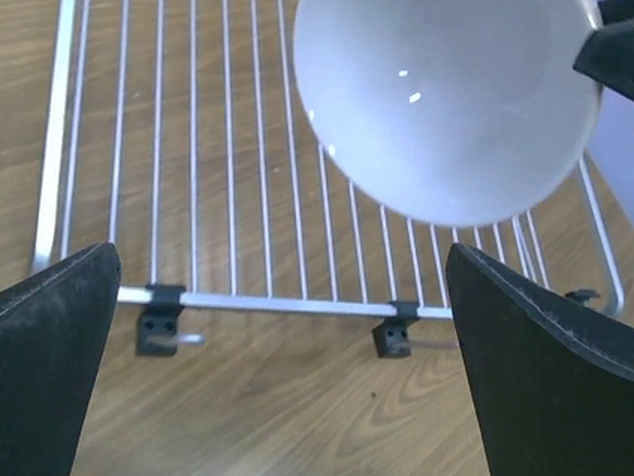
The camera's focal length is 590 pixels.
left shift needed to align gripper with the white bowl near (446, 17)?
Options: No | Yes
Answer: No
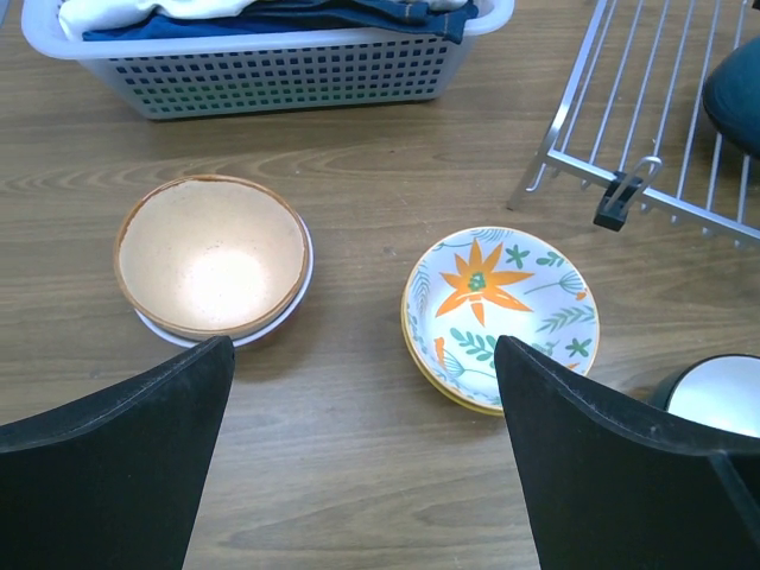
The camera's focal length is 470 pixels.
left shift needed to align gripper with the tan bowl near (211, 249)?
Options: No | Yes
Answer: Yes
